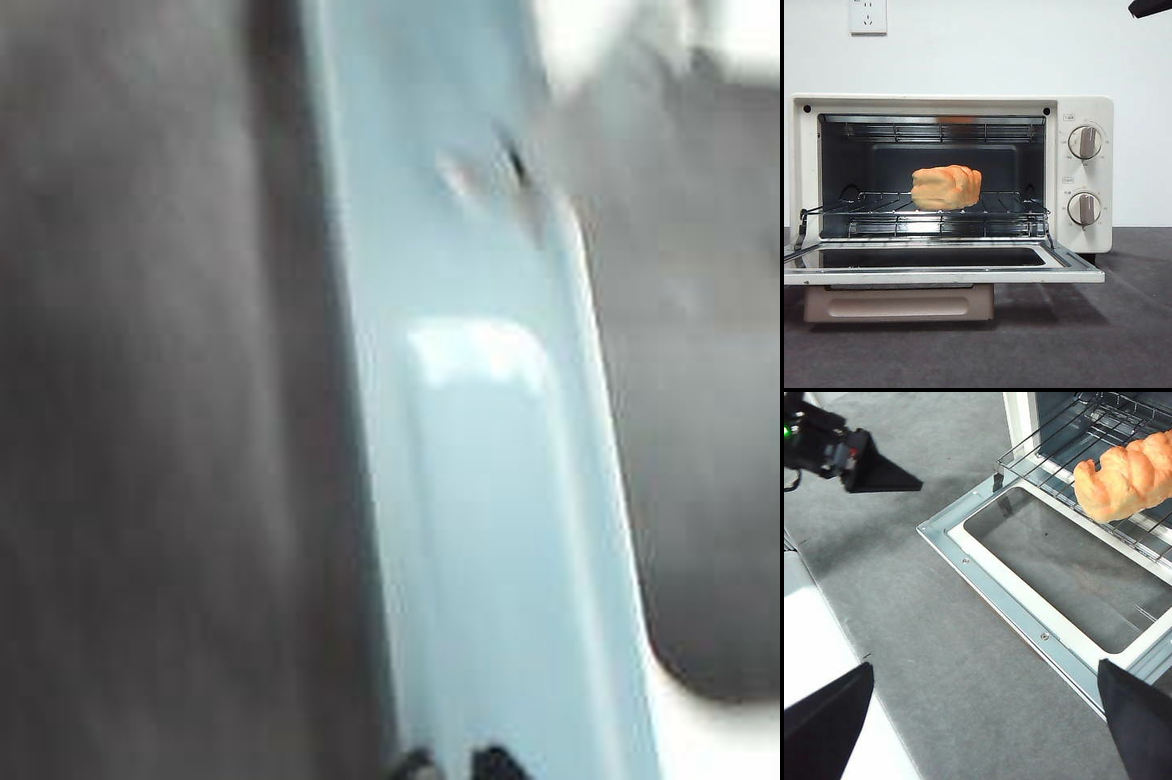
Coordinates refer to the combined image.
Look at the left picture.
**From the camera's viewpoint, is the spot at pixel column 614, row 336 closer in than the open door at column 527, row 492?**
nope

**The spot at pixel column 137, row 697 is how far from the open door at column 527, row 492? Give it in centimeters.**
They're about 5.7 centimeters apart.

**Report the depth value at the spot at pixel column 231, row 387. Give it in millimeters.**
Around 217 millimeters.

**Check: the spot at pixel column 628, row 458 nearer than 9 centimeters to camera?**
nope

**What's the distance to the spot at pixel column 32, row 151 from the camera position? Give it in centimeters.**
About 22.0 centimeters from the camera.

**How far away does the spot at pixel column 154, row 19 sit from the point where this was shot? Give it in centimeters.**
I'd estimate 23.4 centimeters.

